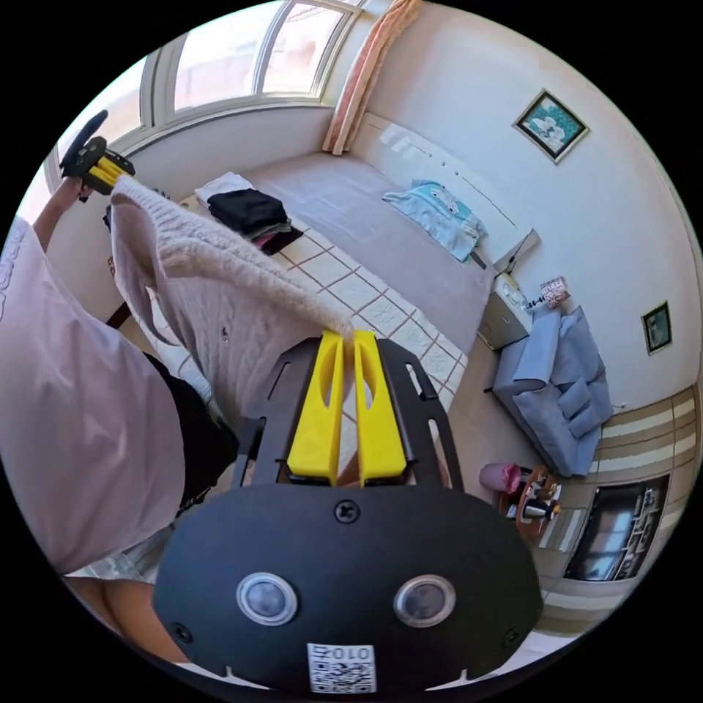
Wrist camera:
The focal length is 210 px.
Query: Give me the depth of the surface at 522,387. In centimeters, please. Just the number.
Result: 129.8
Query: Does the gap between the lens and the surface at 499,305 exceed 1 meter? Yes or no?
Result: yes
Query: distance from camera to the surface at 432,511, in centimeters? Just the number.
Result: 4.4
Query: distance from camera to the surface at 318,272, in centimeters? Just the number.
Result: 84.5
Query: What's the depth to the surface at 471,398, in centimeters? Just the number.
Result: 158.8
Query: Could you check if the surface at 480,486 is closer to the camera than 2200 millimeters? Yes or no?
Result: yes
